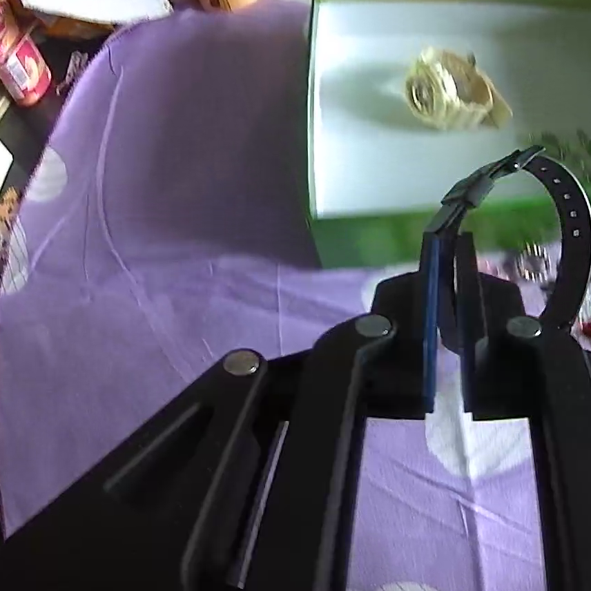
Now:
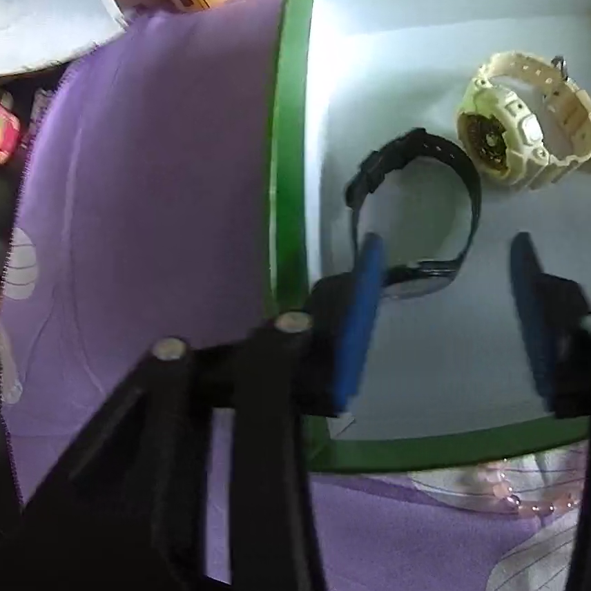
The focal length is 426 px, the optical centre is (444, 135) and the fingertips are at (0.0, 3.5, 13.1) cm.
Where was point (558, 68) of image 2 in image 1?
[470, 62]
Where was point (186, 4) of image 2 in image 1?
[213, 5]
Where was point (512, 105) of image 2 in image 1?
[440, 72]
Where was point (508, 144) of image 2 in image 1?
[435, 96]
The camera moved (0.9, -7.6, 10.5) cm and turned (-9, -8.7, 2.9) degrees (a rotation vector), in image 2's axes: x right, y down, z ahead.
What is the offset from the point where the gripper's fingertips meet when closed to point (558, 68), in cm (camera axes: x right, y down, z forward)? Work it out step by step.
Match in image 1: (470, 62)
Lens distortion: small
Without the rotation = (470, 62) rotated by (9, 8.7, -2.9) degrees = (533, -15)
Shift in y = -15 − 68 = -83 px
Pixels from centre = -15 − 135 = -150 px
Depth = (focal length × move down − pixels from centre × move ahead) ÷ shift = (426 × (-7.6) − (-150) × 10.5) ÷ (-83) = (-3237.6 − (-1575)) ÷ (-83) = -1662.6 ÷ (-83) = 20.0 cm
Right of the camera ≈ 5.5 cm
Down from the camera ≈ -3.2 cm
From the fingertips = (right, down, depth) − fingertips = (5.5, -3.2, 20.0) − (0.0, 3.5, 13.1) = (5.5, -6.7, 6.9) cm
Is that point where the fingertips would close? no
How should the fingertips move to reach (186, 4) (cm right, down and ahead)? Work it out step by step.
Match in image 1: (213, 5)
Lens distortion: large, but it has little effect on this depth
Without the rotation = (213, 5) rotated by (9, 8.7, -2.9) degrees = (273, -50)
Shift in x = 273 − 186 = 87 px
Pixels from centre = 273 − 444 = -171 px
Depth = (focal length × move right − pixels from centre × move ahead) ÷ shift = (426 × 0.9 − (-171) × 10.5) ÷ 87 = (383.4 − (-1795.5)) ÷ 87 = 2178.9 ÷ 87 = 25.0 cm
Right of the camera ≈ -18.2 cm
Down from the camera ≈ -9.3 cm
From the fingertips = (right, down, depth) − fingertips = (-18.2, -9.3, 25.0) − (0.0, 3.5, 13.1) = (-18.2, -12.8, 11.9) cm
Is that point where the fingertips would close? no
